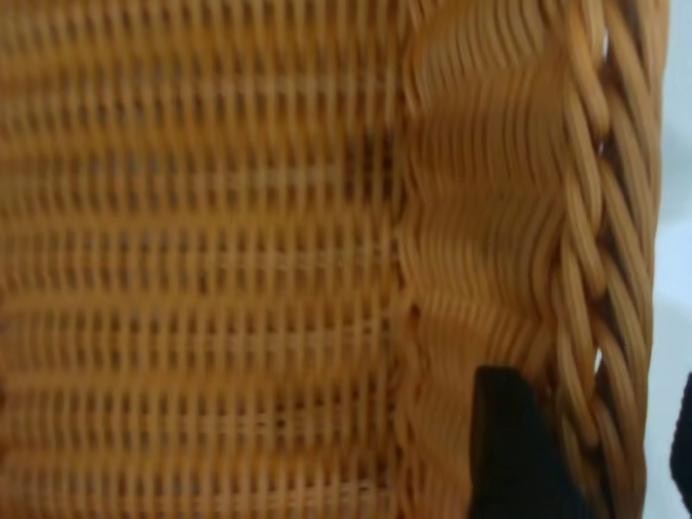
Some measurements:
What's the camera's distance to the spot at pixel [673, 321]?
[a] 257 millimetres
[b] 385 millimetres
[a] 257 millimetres
